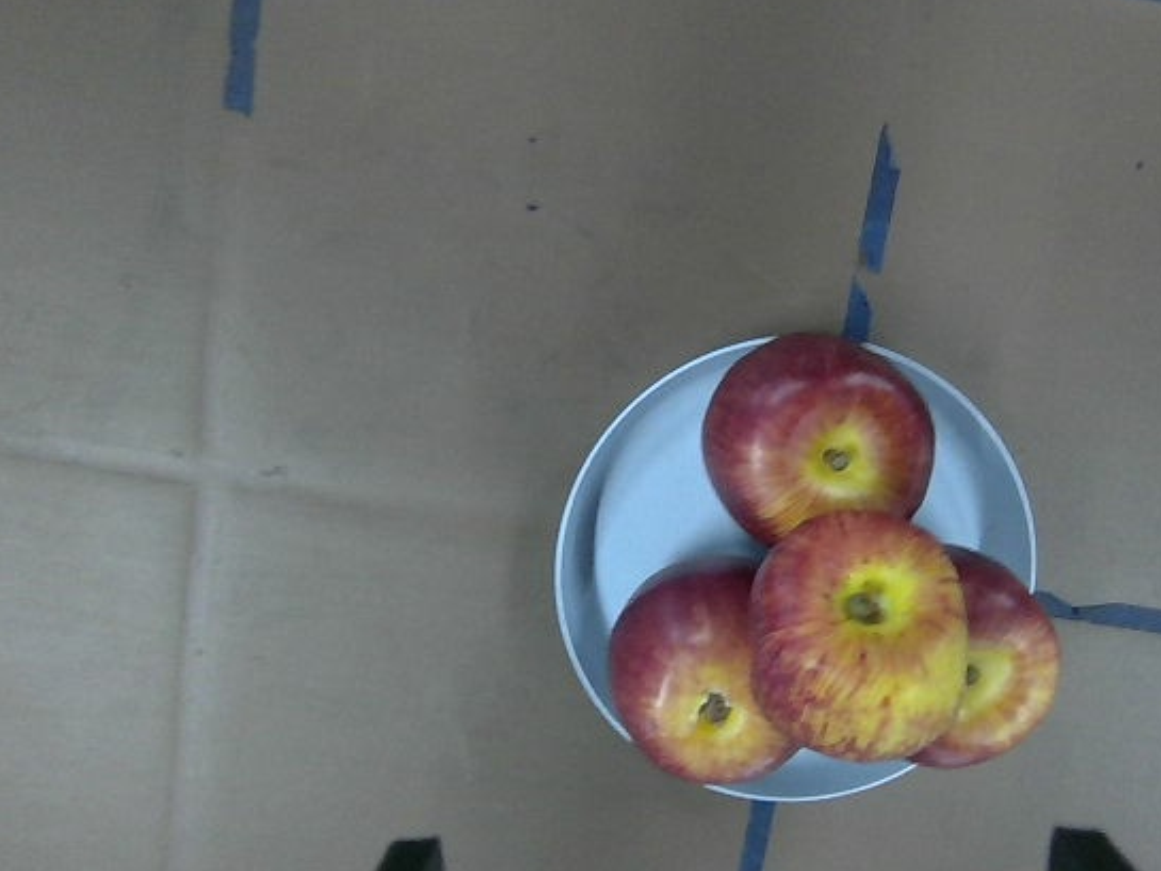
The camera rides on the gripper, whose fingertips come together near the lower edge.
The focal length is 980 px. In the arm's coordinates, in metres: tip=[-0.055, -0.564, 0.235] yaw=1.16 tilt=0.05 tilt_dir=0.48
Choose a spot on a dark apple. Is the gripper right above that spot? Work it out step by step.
Dark apple: at (816, 426)
Spot straight below the gripper: (685, 610)
Offset right in the image: about 0.042 m
Offset up in the image: about 0.062 m
Image right, in the arm's axes = (cos(yaw), sin(yaw)) = (cos(1.16), sin(1.16)) = (0.399, 0.917)
Image up, in the arm's axes = (-sin(yaw), cos(yaw)) = (-0.917, 0.399)
Move = offset right * image right + offset up * image up = 0.042 * (0.399, 0.917) + 0.062 * (-0.917, 0.399) = (-0.040, 0.063) m
Goal = tip + move = (-0.055, -0.564) + (-0.040, 0.063) = (-0.095, -0.501) m
Length of the move = sqrt((-0.040)^2 + 0.063^2) = 0.075 m
Lined up (within 0.02 m)? 0.075 >= 0.02, so no
